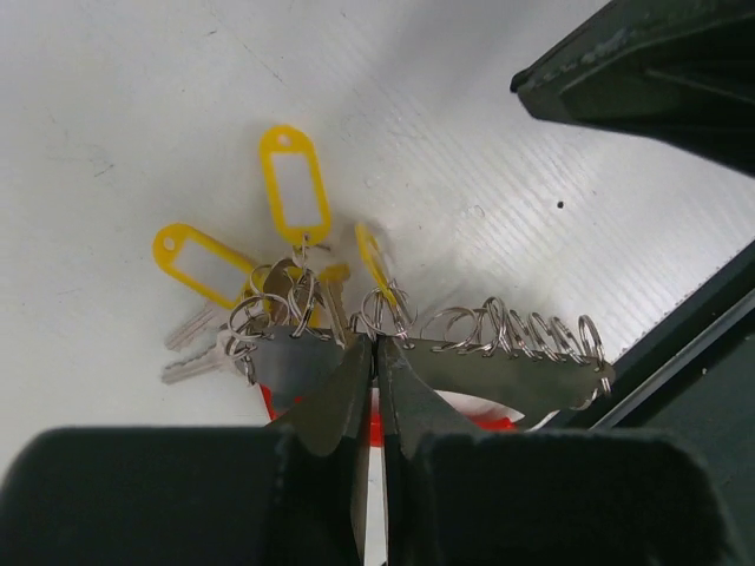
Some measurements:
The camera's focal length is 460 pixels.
Operator: Hit the silver key near [210, 315] sideways toward the nearest side edge of the frame. Which way is that, right or left? Return JSON.
Robot: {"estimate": "left"}
Operator: Should a rope on the silver key near [210, 315] be pulled rightwards to centre it in the frame? Return JSON.
Robot: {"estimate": "yes"}
